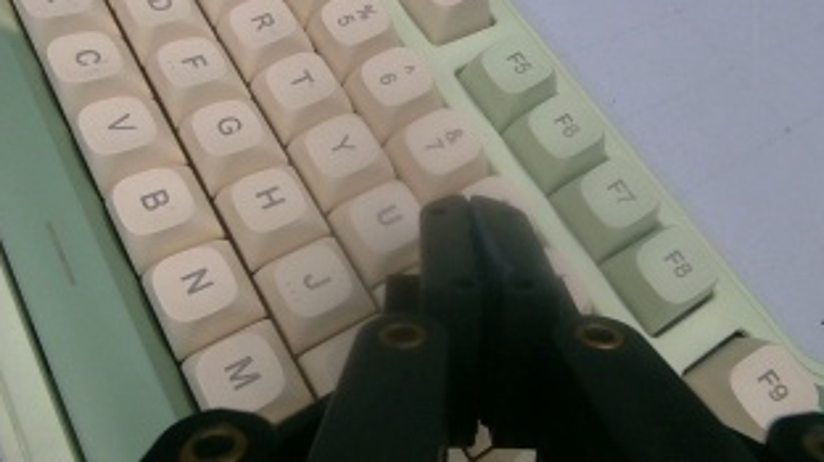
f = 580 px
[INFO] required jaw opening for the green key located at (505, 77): 1.9 cm.
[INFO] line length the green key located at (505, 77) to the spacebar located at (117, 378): 9.9 cm.
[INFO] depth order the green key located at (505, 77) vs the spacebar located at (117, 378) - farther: The green key.
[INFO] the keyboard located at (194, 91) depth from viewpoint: 12.1 cm.
